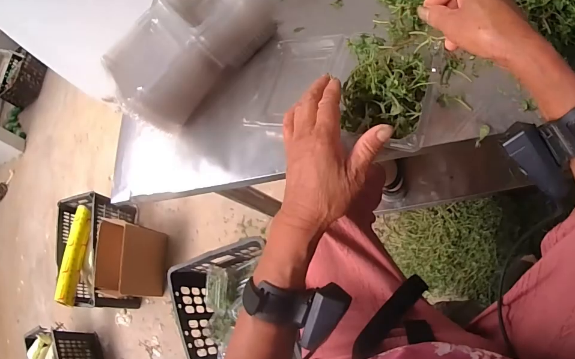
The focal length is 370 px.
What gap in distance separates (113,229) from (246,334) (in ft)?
3.77

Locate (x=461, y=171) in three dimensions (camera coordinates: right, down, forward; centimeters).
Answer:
(47.7, -1.9, 94.2)

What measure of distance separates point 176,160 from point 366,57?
11.64 inches

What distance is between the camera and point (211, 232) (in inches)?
55.03

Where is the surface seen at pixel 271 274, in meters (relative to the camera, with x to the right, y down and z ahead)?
(-0.017, 0.087, 0.336)

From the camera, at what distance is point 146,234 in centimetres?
137.3

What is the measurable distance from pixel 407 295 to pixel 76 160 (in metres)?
2.14

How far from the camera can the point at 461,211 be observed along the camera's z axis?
103.7 cm

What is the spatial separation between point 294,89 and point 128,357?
61.96 inches

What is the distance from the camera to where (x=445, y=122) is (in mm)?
375

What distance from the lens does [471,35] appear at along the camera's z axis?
241 millimetres

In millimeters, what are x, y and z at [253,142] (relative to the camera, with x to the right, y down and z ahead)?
(-44, -46, 468)

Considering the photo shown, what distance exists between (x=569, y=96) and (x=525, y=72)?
39 millimetres

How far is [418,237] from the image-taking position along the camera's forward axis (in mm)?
1086

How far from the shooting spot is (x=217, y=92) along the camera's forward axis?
0.52 meters

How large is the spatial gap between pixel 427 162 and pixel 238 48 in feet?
2.23

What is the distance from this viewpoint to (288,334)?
0.34 metres

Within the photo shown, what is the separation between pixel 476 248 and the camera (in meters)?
0.97
